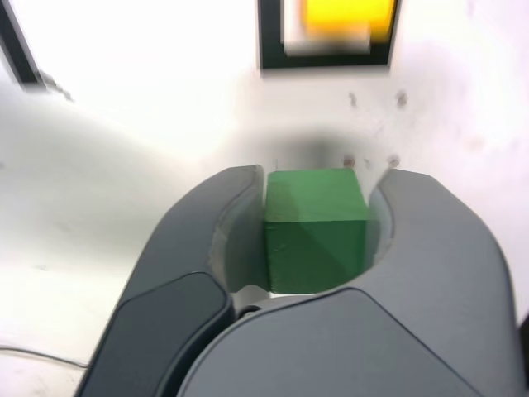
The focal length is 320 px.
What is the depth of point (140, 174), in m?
0.29
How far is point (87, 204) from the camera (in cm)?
31.5
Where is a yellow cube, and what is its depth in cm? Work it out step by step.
Pixel: (329, 18)
Endpoints: (302, 20), (390, 20)
Apparent span = 390 - 302 = 88 px
Real span: about 6.1 cm
Distance = focal length * real span / apparent span = 320 * 6.1 / 88 = 22.2 cm
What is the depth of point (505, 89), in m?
0.25
